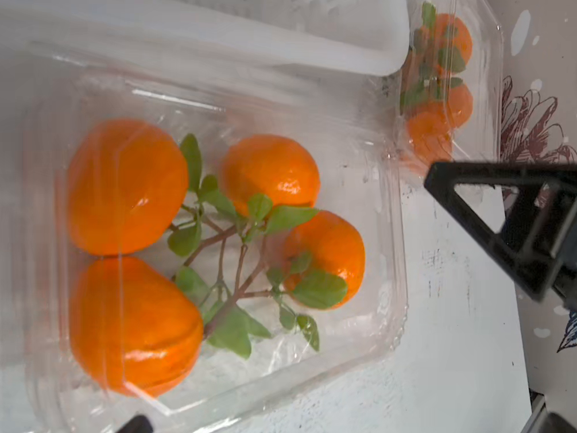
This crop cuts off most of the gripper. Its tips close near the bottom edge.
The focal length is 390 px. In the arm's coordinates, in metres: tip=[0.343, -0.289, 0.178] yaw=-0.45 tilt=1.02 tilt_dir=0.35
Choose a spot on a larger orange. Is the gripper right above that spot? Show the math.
Larger orange: pixel (136, 326)
Spot straight below the gripper: (158, 375)
Gap right in the image: about -0.010 m
Gap up in the image: about 0.018 m
Image right, in the arm's axes = (cos(yaw), sin(yaw)) = (cos(-0.45), sin(-0.45)) = (0.900, -0.435)
Image up, in the arm's axes = (-sin(yaw), cos(yaw)) = (0.435, 0.900)
Move = gap right * image right + gap up * image up = -0.010 * (0.900, -0.435) + 0.018 * (0.435, 0.900) = (-0.001, 0.021) m
Target = tip + move = (0.343, -0.289) + (-0.001, 0.021) = (0.342, -0.268) m
Distance to move = sqrt((-0.001)^2 + 0.021^2) = 0.021 m
Lined up (within 0.02 m)? 0.021 >= 0.02, so no
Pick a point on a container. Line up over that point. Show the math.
Container: pixel (450, 74)
Spot straight below the gripper: (158, 375)
Gap right in the image: about 0.277 m
Gap up in the image: about 0.240 m
Image right, in the arm's axes = (cos(yaw), sin(yaw)) = (cos(-0.45), sin(-0.45)) = (0.900, -0.435)
Image up, in the arm's axes = (-sin(yaw), cos(yaw)) = (0.435, 0.900)
Move = gap right * image right + gap up * image up = 0.277 * (0.900, -0.435) + 0.240 * (0.435, 0.900) = (0.354, 0.096) m
Target = tip + move = (0.343, -0.289) + (0.354, 0.096) = (0.697, -0.193) m
Distance to move = sqrt(0.354^2 + 0.096^2) = 0.367 m
Lined up to begin with (within 0.02 m)? 0.367 >= 0.02, so no
